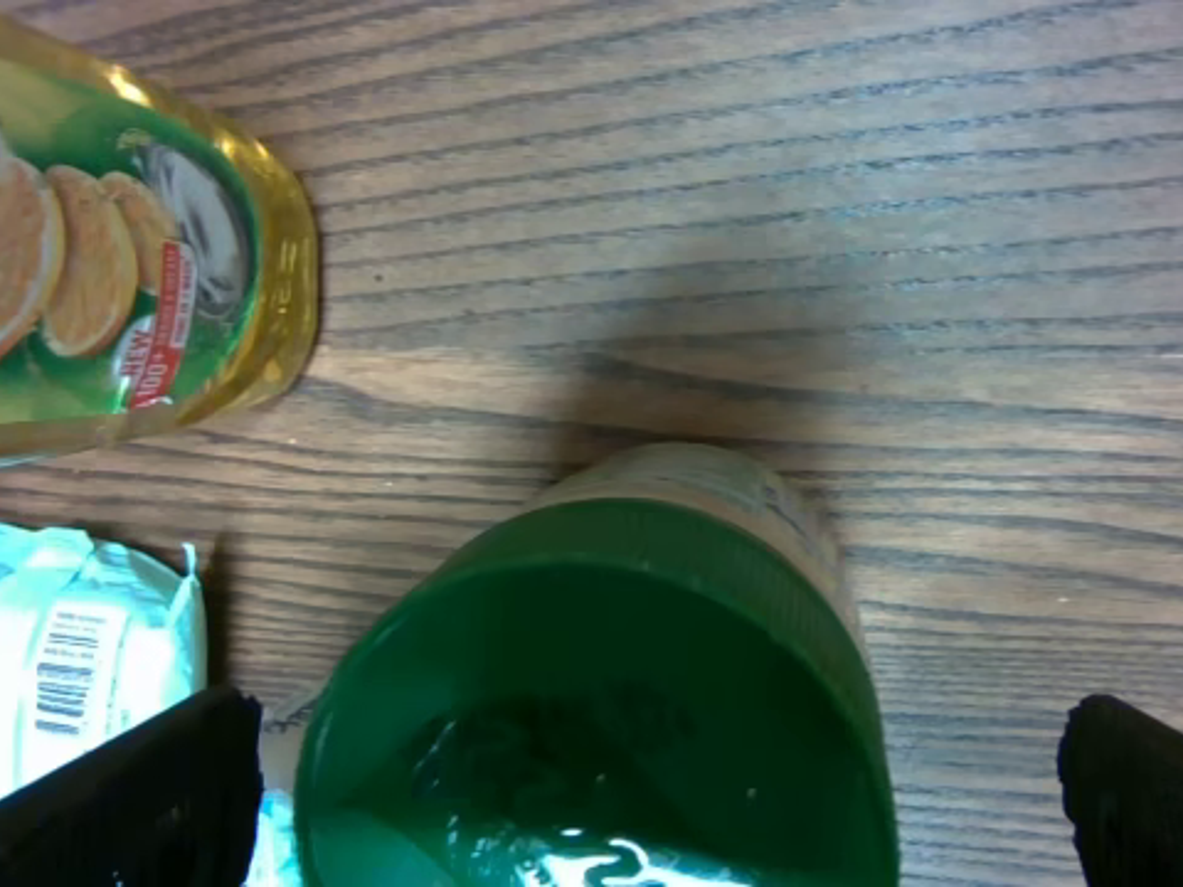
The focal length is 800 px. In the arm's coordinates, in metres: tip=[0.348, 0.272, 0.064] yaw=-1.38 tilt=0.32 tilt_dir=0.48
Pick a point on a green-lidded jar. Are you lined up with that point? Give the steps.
Green-lidded jar: pixel (602, 718)
Spot straight below the gripper: (678, 733)
Gap right in the picture ≈ -0.007 m
Gap up in the picture ≈ 0.007 m
Picture right, in the arm's axes = (cos(yaw), sin(yaw)) = (cos(-1.38), sin(-1.38)) = (0.190, -0.982)
Picture up, in the arm's axes = (-sin(yaw), cos(yaw)) = (0.982, 0.190)
Move = gap right × picture right + gap up × picture up = -0.007 × (0.190, -0.982) + 0.007 × (0.982, 0.190) = (0.006, 0.008) m
New position = tip + move = (0.348, 0.272) + (0.006, 0.008) = (0.354, 0.280) m
Length of the move = √(0.006² + 0.008²) = 0.010 m
Lined up (within 0.02 m)? 0.010 < 0.02, so yes
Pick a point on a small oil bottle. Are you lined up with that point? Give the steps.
Small oil bottle: pixel (72, 247)
Spot straight below the gripper: (678, 733)
Gap right in the picture ≈ -0.085 m
Gap up in the picture ≈ 0.058 m
Picture right, in the arm's axes = (cos(yaw), sin(yaw)) = (cos(-1.38), sin(-1.38)) = (0.190, -0.982)
Picture up, in the arm's axes = (-sin(yaw), cos(yaw)) = (0.982, 0.190)
Move = gap right × picture right + gap up × picture up = -0.085 × (0.190, -0.982) + 0.058 × (0.982, 0.190) = (0.041, 0.094) m
New position = tip + move = (0.348, 0.272) + (0.041, 0.094) = (0.389, 0.366) m
Length of the move = √(0.041² + 0.094²) = 0.103 m
Lined up (within 0.02 m)? 0.103 ≥ 0.02, so no
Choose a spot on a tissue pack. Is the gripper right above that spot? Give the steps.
Tissue pack: pixel (35, 651)
Spot straight below the gripper: (678, 733)
Gap right in the picture ≈ -0.134 m
Gap up in the picture ≈ -0.016 m (as if seen from straight overhead; perspective puts the point's pixel above the landing spot)
Picture right, in the arm's axes = (cos(yaw), sin(yaw)) = (cos(-1.38), sin(-1.38)) = (0.190, -0.982)
Picture up, in the arm's axes = (-sin(yaw), cos(yaw)) = (0.982, 0.190)
Move = gap right × picture right + gap up × picture up = -0.134 × (0.190, -0.982) + (-0.016) × (0.982, 0.190) = (-0.041, 0.129) m
New position = tip + move = (0.348, 0.272) + (-0.041, 0.129) = (0.307, 0.401) m
Length of the move = √((-0.041)² + 0.129²) = 0.135 m
Lined up (within 0.02 m)? 0.135 ≥ 0.02, so no
